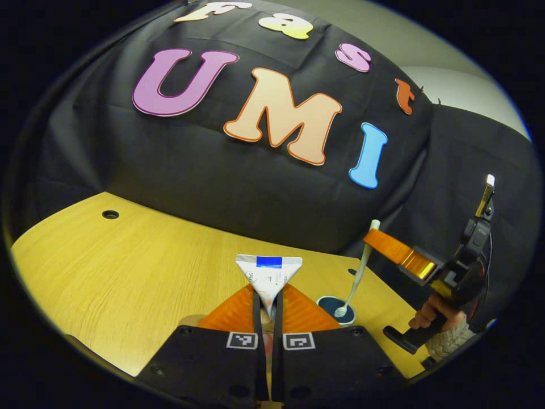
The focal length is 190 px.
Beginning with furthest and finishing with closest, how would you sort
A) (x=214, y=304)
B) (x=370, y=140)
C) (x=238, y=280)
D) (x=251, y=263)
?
1. (x=370, y=140)
2. (x=238, y=280)
3. (x=214, y=304)
4. (x=251, y=263)

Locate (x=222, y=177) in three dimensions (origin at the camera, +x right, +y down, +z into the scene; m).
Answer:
(-0.154, -0.095, 0.538)

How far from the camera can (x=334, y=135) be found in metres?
0.578

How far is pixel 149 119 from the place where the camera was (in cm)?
40.6

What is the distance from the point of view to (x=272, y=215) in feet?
2.029

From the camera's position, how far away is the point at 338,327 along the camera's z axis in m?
0.074

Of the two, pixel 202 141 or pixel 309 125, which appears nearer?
pixel 202 141

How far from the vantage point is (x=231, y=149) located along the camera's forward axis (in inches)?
20.25

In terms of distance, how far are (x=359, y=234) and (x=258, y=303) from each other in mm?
760

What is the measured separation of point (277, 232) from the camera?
2.116 ft

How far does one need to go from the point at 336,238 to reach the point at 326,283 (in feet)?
0.927

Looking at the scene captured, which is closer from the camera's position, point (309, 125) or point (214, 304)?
point (214, 304)

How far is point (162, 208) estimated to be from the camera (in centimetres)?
52.5

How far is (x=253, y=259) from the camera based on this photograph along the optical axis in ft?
0.455

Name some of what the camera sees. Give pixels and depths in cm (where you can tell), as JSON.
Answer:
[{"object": "wooden desktop", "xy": [135, 272], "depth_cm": 25.4}, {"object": "pale toothbrush", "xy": [360, 271]}, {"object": "toothpaste tube", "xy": [268, 271], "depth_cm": 13.0}, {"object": "cup", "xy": [330, 305], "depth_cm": 25.1}]

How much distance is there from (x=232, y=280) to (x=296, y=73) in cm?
74.2

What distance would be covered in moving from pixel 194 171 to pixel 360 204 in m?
0.637

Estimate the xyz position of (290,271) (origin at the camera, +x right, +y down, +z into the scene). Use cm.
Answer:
(1.4, 5.9, 13.0)
